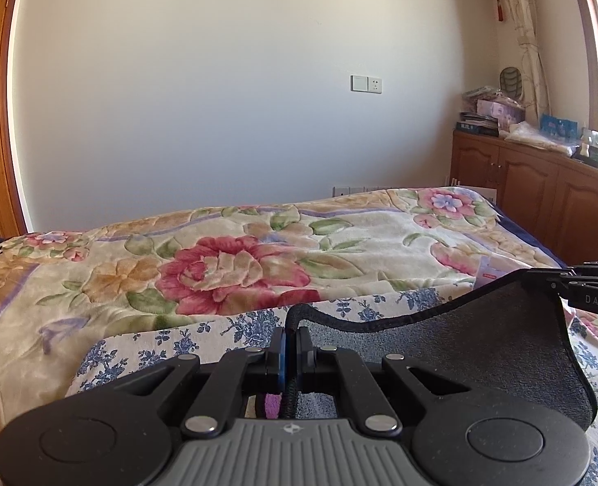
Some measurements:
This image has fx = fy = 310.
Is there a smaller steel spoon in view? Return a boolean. false
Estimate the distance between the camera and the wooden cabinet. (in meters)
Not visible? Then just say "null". 1.026
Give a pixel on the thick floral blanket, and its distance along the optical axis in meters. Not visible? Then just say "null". [229, 267], 0.518 m
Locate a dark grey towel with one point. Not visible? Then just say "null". [473, 332]
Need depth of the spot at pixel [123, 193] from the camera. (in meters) 1.316
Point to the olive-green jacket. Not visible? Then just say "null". null
